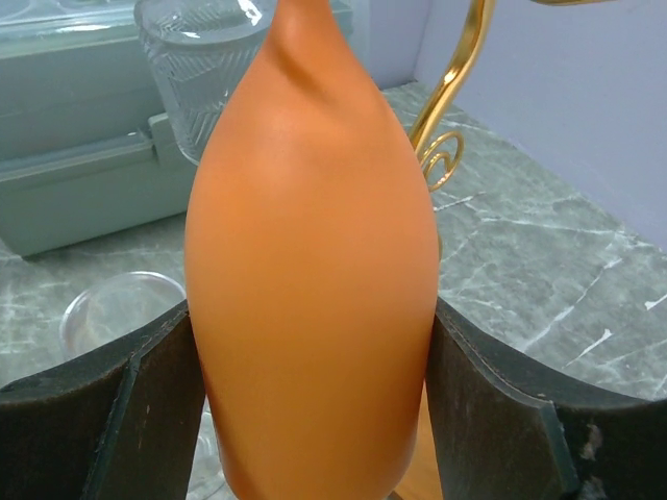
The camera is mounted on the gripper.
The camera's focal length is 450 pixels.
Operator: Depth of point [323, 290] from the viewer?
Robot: 9.3 centimeters
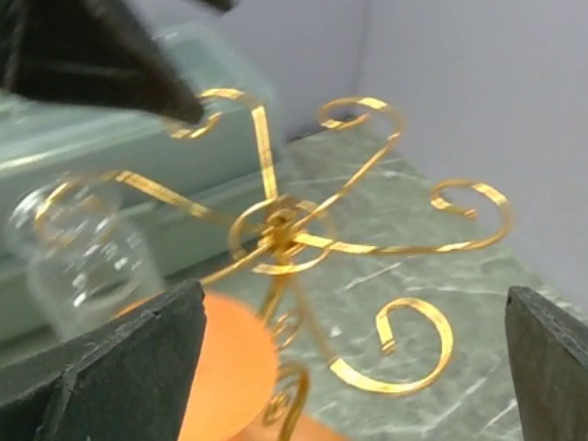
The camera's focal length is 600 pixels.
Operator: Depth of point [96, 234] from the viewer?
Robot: 33.7 centimeters
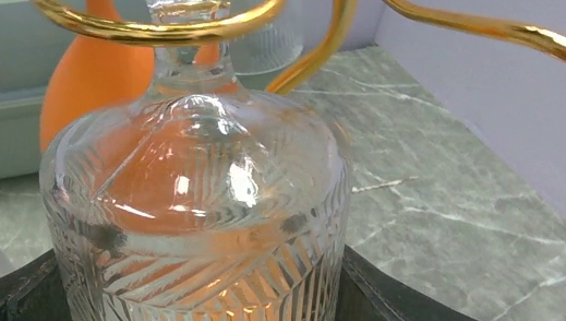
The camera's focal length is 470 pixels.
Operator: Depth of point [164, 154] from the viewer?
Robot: 8.4 centimeters
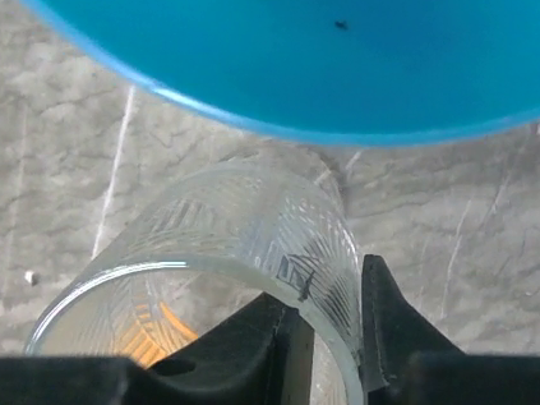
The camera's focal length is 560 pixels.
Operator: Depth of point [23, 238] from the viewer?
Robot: 26.3 centimeters
